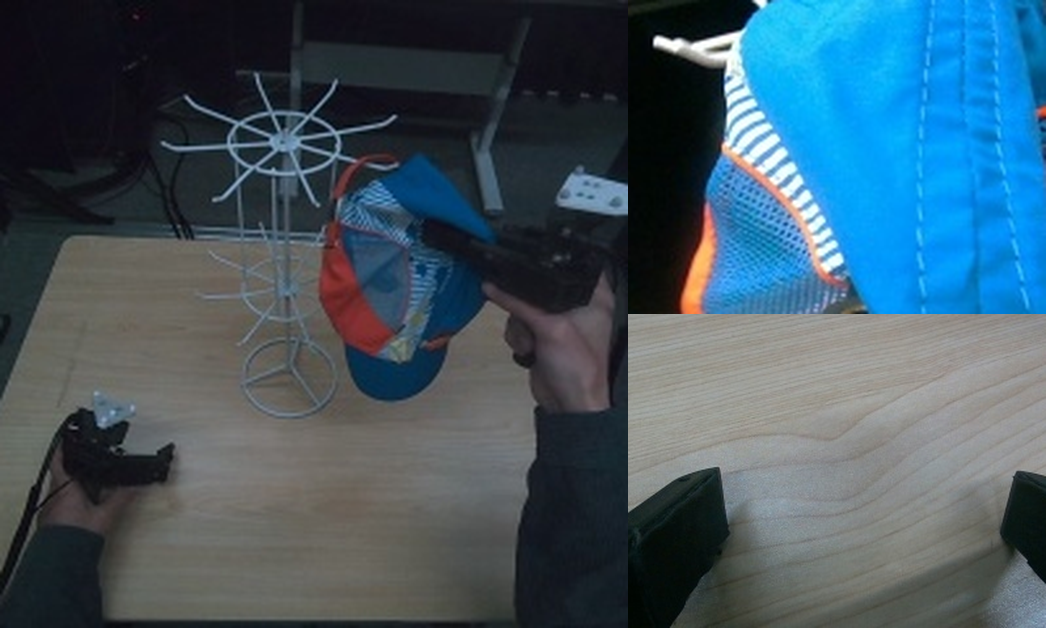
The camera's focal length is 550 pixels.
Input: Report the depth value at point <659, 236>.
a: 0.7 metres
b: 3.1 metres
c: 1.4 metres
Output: c: 1.4 metres
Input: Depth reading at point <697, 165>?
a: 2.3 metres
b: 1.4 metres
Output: b: 1.4 metres
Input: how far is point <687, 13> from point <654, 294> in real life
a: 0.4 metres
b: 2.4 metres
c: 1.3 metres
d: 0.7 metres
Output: d: 0.7 metres
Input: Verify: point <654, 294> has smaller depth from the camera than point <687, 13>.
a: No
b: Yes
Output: a: No
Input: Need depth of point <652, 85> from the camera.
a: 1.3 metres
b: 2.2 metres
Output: a: 1.3 metres
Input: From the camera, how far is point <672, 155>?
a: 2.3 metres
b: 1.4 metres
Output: b: 1.4 metres
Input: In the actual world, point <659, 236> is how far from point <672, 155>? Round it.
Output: 0.2 metres.
